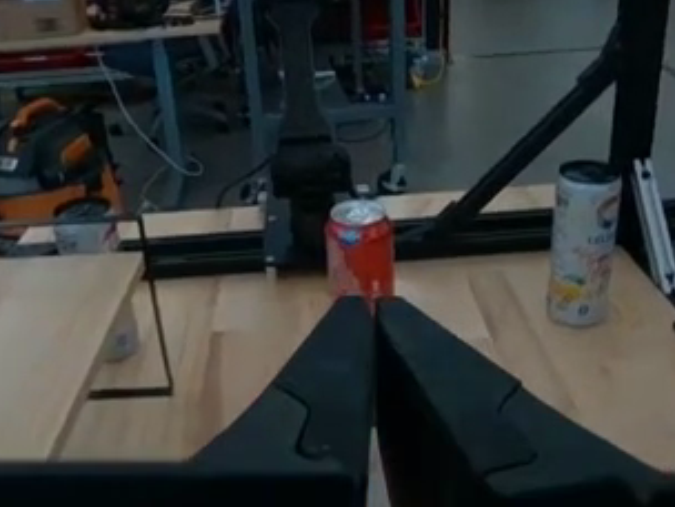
Estimate the distance from the camera to the slim can near 589,183.
[A] 65.1 centimetres [B] 19.4 centimetres [C] 43.5 centimetres [D] 29.1 centimetres
[A] 65.1 centimetres
Hey, how wide's the slim can near 589,183?
[A] 5.5 centimetres [B] 3.8 centimetres
[A] 5.5 centimetres
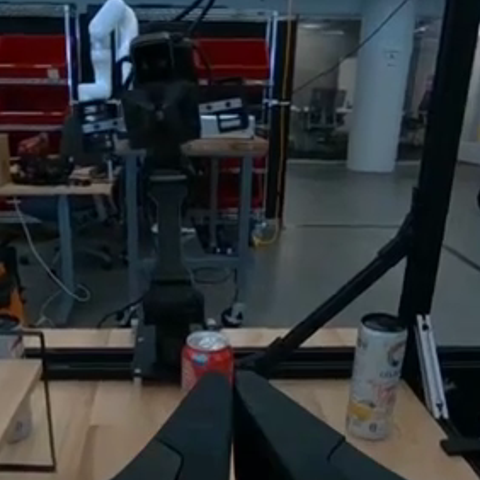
Estimate the distance from the camera to the slim can near 382,334.
[A] 65.8 centimetres [B] 31.5 centimetres
[A] 65.8 centimetres
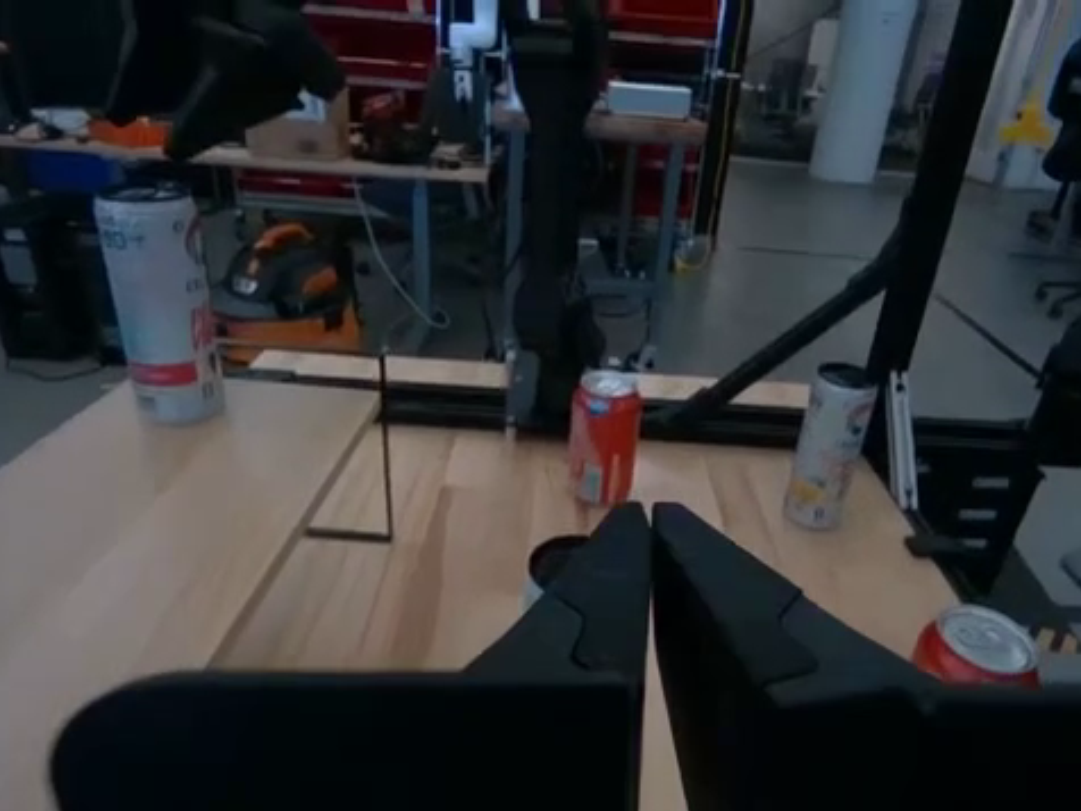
Estimate the distance from the camera to the slim can near 148,223.
[A] 191.2 centimetres [B] 21.5 centimetres [C] 44.5 centimetres [D] 92.2 centimetres
[C] 44.5 centimetres
